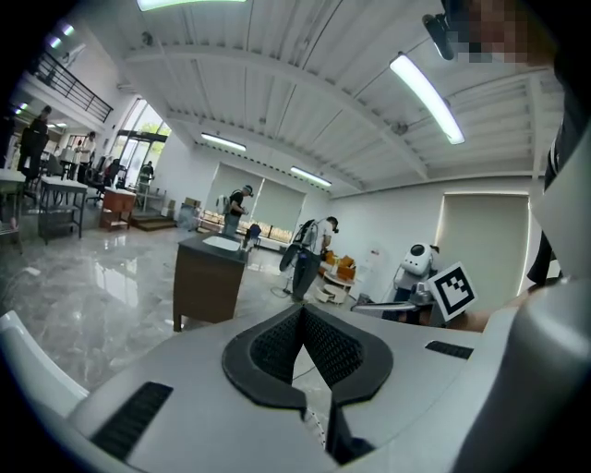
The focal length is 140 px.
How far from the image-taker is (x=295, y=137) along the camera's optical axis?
2631mm

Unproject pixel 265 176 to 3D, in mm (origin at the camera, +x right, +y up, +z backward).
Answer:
(-1270, 2105, -4756)

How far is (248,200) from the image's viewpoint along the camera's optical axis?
15.520ft

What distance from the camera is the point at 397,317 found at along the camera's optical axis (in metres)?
0.170

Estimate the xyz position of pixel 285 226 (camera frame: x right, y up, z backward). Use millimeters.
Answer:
(-556, 306, -5231)

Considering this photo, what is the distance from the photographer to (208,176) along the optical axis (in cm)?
414.5

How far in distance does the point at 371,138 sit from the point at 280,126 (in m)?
1.751

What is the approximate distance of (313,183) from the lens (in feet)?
16.862

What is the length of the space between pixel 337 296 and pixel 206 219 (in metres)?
4.772

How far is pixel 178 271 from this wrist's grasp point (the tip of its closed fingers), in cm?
106.1

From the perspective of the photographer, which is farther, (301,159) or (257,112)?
(301,159)

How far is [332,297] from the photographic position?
2.337 meters

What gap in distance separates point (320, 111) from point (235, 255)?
2366 mm

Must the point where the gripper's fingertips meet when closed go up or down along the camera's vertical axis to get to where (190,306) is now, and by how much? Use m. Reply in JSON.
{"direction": "down", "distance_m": 0.465}

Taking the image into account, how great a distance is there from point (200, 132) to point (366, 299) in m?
5.918

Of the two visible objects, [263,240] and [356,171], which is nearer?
[356,171]

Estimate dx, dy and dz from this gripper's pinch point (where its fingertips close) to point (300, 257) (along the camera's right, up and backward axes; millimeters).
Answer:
(-7, -268, -1865)

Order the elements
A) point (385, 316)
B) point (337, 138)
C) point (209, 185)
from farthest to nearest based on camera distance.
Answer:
point (209, 185), point (337, 138), point (385, 316)

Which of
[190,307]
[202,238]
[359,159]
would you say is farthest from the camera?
[359,159]

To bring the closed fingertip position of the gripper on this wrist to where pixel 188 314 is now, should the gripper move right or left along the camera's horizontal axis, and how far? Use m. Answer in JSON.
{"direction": "left", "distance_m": 0.837}

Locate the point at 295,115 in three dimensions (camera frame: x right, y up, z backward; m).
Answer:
(-0.079, 2.069, -1.964)

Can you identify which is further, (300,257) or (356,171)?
(356,171)

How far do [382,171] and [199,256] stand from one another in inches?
143.66

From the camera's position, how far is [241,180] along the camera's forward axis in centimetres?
457.9

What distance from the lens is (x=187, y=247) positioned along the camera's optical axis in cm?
75.6

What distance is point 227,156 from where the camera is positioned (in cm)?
423.4

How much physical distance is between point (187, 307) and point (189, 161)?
533.3 centimetres
